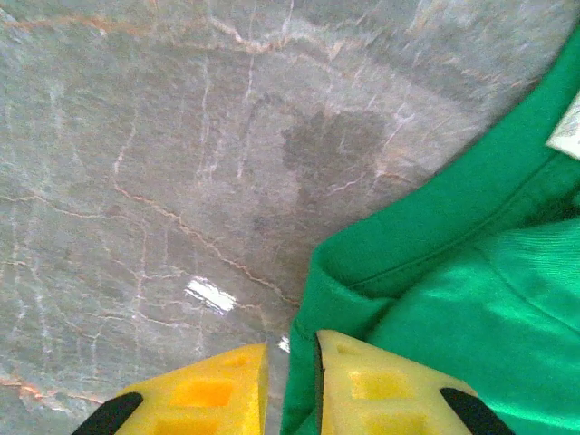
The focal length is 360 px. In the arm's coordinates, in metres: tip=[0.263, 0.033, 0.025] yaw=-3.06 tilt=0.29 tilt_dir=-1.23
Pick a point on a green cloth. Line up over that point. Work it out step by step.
Green cloth: at (458, 278)
Going straight down, the gripper lands at: (294, 325)
Offset right in the image ≈ 0.045 m
Offset up in the image ≈ 0.017 m
Image right, in the arm's axes = (cos(yaw), sin(yaw)) = (cos(-3.06), sin(-3.06)) = (-0.997, -0.082)
Image up, in the arm's axes = (-sin(yaw), cos(yaw)) = (0.082, -0.997)
Move = offset right · image right + offset up · image up = 0.045 · (-0.997, -0.082) + 0.017 · (0.082, -0.997) = (-0.043, -0.021) m
New position = tip + move = (0.263, 0.033) + (-0.043, -0.021) = (0.220, 0.012) m
Distance to move = √((-0.043)² + (-0.021)²) = 0.048 m
Lined up to begin with (within 0.02 m)? 0.048 ≥ 0.02, so no
